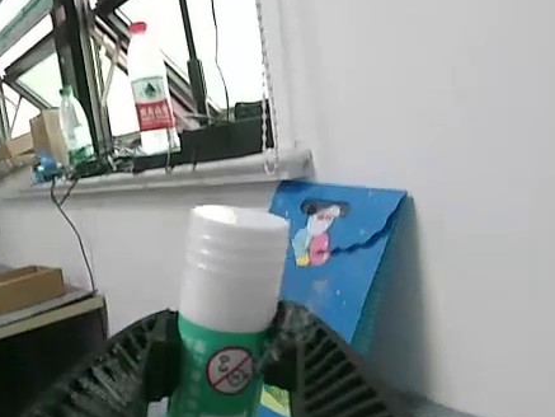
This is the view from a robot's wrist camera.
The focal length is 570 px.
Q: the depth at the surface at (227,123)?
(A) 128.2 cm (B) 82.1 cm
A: (B) 82.1 cm
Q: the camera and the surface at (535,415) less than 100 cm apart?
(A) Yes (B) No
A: (A) Yes
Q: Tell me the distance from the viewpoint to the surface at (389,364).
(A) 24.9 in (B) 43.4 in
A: (A) 24.9 in
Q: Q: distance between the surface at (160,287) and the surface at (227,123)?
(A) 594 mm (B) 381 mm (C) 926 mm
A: (B) 381 mm
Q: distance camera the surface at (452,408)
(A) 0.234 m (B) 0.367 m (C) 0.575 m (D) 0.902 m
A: (C) 0.575 m
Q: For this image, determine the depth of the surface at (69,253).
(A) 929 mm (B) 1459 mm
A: (B) 1459 mm
